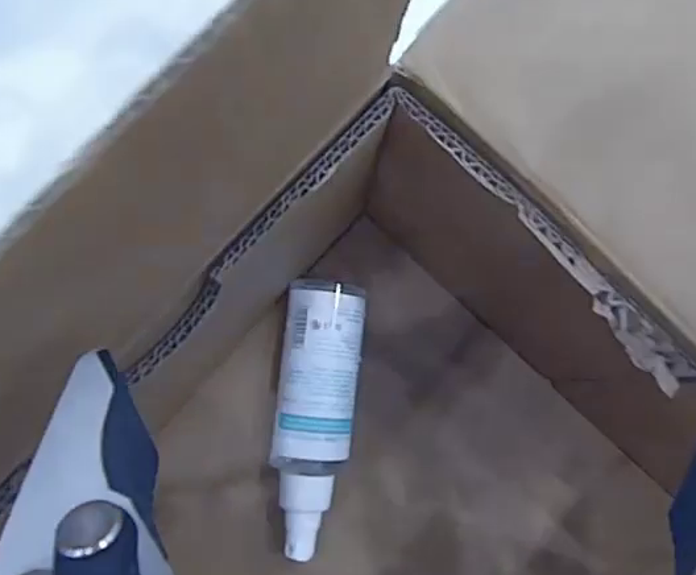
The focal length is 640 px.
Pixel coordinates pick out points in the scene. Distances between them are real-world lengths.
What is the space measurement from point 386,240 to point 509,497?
0.515 feet

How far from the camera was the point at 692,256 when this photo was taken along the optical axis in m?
0.198

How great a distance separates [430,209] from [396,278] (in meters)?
0.085

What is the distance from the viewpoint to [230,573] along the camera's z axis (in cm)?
33.5

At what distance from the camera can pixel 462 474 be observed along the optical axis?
0.344 metres

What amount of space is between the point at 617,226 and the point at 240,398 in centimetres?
21.7

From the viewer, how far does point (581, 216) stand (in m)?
0.200

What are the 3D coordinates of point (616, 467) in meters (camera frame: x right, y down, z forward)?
(0.151, 0.108, 0.347)

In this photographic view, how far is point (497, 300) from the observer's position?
1.011 ft

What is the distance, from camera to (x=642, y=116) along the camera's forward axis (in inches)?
7.83

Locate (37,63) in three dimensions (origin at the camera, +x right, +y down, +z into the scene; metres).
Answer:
(-0.170, -0.120, 0.377)

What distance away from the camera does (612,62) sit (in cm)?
20.0

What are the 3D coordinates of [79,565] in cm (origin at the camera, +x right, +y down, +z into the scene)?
(-3.2, 3.4, 8.2)

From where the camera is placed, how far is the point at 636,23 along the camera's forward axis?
0.199 metres

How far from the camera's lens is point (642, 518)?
344 millimetres

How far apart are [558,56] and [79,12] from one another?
29.3 cm
